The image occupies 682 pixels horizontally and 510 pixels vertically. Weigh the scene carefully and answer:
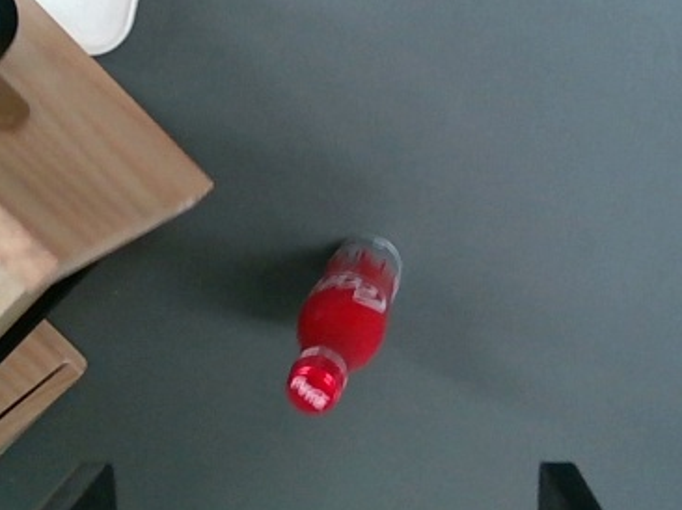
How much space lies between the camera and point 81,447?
63.0 centimetres

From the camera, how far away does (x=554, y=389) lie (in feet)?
1.791

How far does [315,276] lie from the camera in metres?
0.546

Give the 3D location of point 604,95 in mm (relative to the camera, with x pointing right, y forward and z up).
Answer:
(178, 474, 108)

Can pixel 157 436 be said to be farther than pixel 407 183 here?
Yes

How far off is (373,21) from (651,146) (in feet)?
0.680

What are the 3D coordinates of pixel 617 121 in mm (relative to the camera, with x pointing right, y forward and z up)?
(188, 478, 91)

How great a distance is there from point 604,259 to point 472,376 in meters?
0.134

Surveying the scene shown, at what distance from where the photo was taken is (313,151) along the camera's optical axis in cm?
51.6

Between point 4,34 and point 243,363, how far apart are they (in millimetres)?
420

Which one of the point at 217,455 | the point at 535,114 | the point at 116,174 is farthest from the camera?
the point at 217,455

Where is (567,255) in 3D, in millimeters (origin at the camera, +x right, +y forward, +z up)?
(163, 512, 0)

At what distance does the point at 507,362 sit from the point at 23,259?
436 mm

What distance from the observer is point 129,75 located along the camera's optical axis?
0.520 meters

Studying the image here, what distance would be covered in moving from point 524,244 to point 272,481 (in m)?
0.290

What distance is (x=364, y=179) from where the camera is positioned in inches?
20.37

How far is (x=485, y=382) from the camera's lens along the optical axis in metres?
0.553

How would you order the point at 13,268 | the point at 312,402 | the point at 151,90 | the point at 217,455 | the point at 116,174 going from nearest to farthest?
1. the point at 13,268
2. the point at 116,174
3. the point at 312,402
4. the point at 151,90
5. the point at 217,455

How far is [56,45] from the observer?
25.4 cm

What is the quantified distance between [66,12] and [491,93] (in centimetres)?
30.6

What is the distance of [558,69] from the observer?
0.473 meters

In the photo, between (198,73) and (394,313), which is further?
(394,313)

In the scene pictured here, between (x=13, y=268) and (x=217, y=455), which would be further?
(x=217, y=455)
